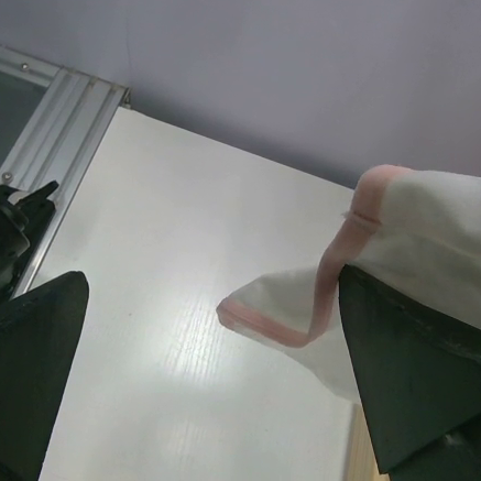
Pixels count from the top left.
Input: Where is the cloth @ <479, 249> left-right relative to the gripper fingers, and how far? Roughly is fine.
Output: Right: 7 centimetres
